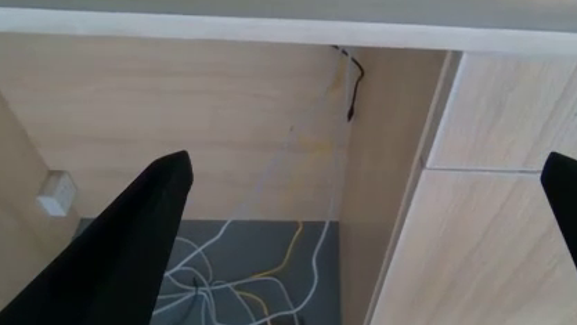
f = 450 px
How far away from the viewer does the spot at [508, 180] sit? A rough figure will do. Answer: 42 centimetres.
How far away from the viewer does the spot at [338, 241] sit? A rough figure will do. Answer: 126 centimetres.
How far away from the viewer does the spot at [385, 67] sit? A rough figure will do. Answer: 62 centimetres.
